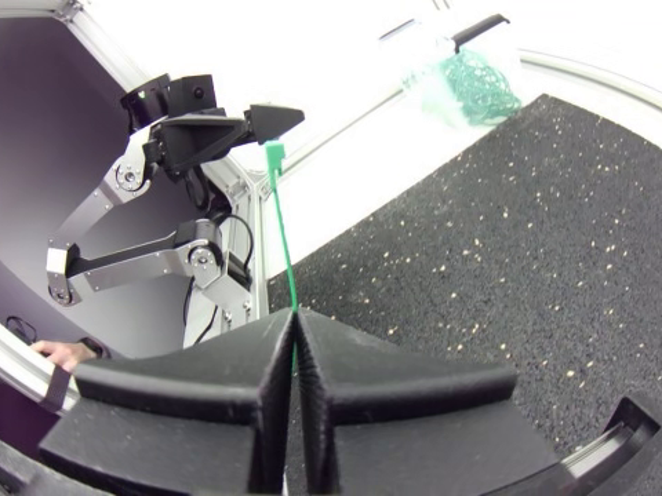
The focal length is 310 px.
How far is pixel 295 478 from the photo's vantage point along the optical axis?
259mm

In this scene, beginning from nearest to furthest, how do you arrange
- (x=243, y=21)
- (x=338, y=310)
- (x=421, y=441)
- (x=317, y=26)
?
1. (x=421, y=441)
2. (x=338, y=310)
3. (x=243, y=21)
4. (x=317, y=26)

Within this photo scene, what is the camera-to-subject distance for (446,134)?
511mm

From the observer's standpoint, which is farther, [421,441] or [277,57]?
[277,57]

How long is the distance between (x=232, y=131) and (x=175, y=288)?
170.8 cm

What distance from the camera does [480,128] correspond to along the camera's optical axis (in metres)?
0.437

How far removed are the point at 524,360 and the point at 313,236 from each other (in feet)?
1.301

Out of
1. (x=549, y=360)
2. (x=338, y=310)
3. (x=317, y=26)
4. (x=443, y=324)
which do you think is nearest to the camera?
(x=549, y=360)

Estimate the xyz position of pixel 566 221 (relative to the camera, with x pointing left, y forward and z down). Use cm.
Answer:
(-25.7, 26.9, -2.5)

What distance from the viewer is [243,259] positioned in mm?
563

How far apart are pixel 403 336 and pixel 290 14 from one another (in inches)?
27.82

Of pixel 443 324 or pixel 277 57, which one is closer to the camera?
pixel 443 324

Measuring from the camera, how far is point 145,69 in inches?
21.29

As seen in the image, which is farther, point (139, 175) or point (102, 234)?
point (102, 234)

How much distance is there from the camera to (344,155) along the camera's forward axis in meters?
0.684

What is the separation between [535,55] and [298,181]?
2.025ft

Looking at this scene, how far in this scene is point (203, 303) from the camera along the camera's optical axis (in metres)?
0.613

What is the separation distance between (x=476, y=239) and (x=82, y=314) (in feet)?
5.002

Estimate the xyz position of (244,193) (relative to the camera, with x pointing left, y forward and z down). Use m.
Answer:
(0.217, 0.765, -0.138)

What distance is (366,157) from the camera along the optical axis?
62.0 cm

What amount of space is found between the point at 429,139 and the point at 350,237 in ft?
0.806

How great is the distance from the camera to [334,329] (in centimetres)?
7.8

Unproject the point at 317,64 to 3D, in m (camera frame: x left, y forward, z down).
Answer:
(0.023, 0.666, -0.444)
